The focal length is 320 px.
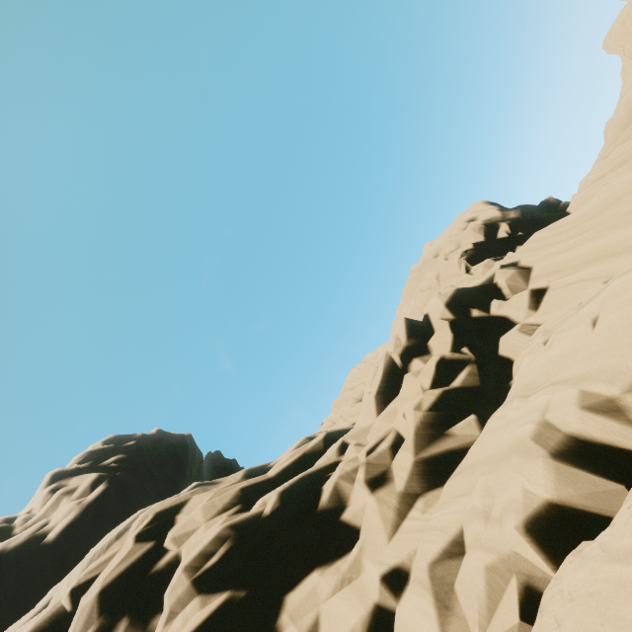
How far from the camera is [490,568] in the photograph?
568 cm

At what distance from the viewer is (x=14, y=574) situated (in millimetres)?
23172

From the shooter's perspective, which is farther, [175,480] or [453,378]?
[175,480]

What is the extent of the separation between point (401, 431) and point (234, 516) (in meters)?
6.30

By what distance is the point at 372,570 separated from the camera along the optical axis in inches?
290

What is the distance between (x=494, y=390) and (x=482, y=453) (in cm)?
377

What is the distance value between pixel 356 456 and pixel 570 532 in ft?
19.5

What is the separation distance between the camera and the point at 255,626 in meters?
7.94

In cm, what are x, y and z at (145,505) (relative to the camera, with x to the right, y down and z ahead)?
(-1642, 1823, 3047)

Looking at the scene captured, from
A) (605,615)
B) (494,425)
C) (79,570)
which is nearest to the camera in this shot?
(605,615)

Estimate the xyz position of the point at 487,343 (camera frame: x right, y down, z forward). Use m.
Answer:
(6.66, 1.06, 12.28)

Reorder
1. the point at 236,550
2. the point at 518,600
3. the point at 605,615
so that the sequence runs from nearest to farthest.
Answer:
the point at 605,615 → the point at 518,600 → the point at 236,550

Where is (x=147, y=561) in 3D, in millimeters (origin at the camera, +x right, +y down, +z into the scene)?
(-5848, 8524, 10977)

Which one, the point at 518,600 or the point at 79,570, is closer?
the point at 518,600

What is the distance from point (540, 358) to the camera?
8.50 m

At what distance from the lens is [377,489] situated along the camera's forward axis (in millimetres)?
9125

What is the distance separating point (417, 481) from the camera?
8.81m

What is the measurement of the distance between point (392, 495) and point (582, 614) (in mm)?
5137

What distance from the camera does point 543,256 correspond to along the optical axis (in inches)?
503

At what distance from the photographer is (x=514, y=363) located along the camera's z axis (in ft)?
35.2

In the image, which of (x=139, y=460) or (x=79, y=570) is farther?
(x=139, y=460)

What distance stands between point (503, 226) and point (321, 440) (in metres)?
17.3

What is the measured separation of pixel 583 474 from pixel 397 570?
4.30 metres
